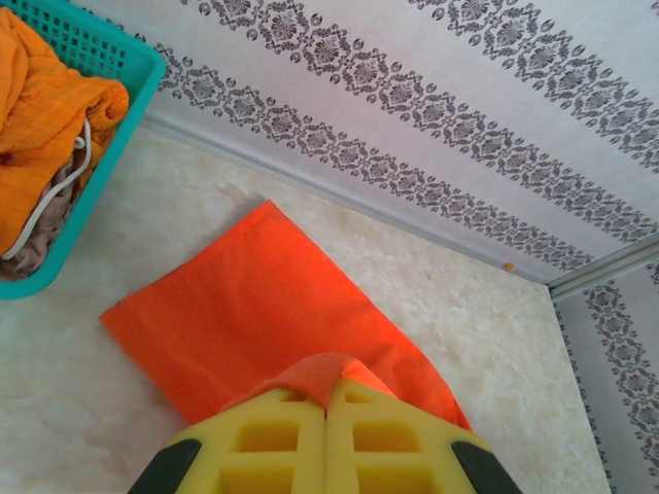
Question: Give me the depth of the bright orange shorts near (46, 114).
Answer: 38.1cm

Question: If you measured from the camera, would the spot at pixel (117, 323) or the dusty pink shorts near (31, 262) be closer?
Answer: The dusty pink shorts near (31, 262)

Question: Tell me the distance between the camera and the spot at pixel (441, 165).
Answer: 66.4cm

Question: does the spot at pixel (535, 221) exceed 120cm in distance from the camera
Answer: No

Question: What depth would a depth sensor at the camera report for the spot at pixel (393, 271)?
Answer: 68.0cm

